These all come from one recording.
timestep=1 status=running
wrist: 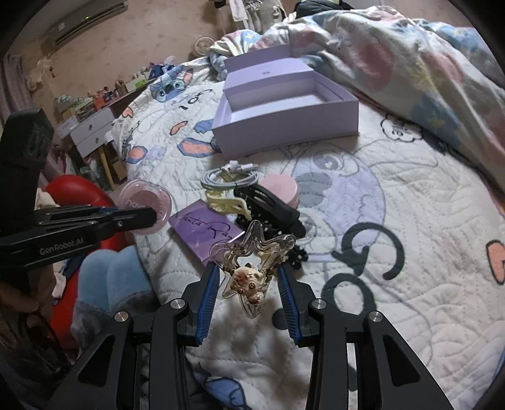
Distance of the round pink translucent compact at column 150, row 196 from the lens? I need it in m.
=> 0.164
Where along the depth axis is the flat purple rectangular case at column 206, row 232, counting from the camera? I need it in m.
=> 0.185
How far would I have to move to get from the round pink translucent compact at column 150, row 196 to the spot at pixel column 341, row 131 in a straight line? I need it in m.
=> 0.273
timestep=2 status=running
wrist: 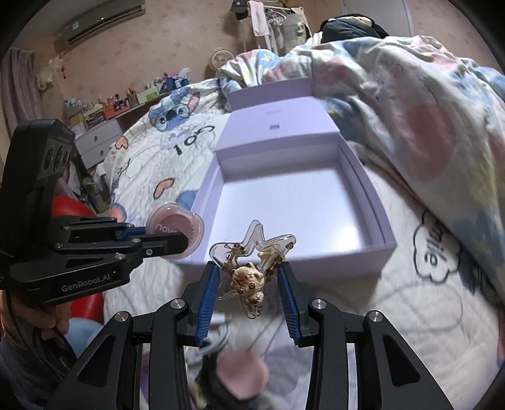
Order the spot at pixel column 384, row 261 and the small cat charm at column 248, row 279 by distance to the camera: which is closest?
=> small cat charm at column 248, row 279
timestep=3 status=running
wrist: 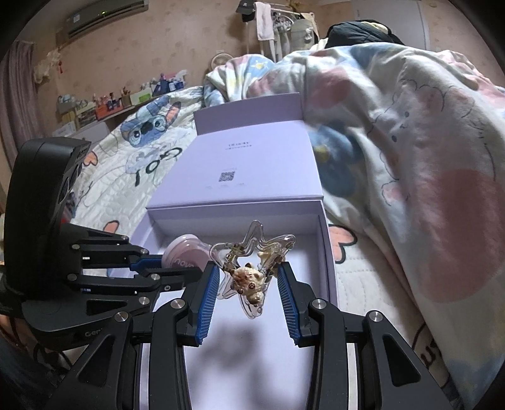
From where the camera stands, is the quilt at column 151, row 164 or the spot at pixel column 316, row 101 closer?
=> spot at pixel column 316, row 101
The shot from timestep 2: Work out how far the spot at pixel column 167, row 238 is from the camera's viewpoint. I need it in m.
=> 0.148
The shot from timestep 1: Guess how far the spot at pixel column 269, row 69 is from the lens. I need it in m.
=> 0.408
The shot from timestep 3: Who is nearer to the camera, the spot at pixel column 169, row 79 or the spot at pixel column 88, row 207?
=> spot at pixel column 88, row 207
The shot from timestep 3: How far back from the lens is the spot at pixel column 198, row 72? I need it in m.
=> 1.397
